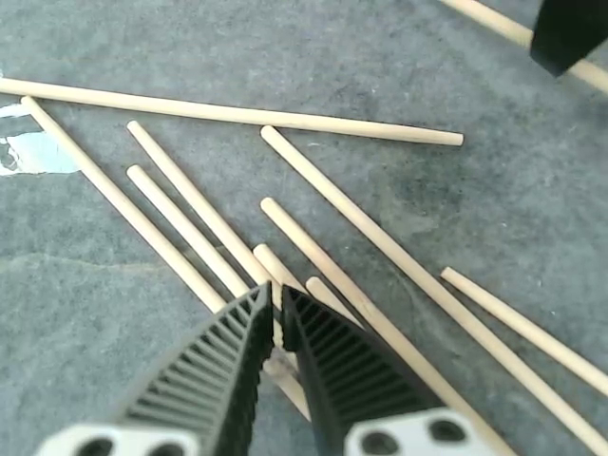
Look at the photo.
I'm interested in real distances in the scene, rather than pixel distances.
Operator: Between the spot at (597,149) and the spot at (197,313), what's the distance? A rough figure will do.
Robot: 6 inches
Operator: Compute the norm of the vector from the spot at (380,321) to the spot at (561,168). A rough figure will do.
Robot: 4 inches
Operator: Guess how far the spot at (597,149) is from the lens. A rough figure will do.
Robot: 6 inches
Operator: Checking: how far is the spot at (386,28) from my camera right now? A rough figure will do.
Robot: 7 inches
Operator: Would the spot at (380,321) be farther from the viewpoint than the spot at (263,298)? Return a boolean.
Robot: true
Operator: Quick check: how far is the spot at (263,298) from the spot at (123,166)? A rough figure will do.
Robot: 3 inches
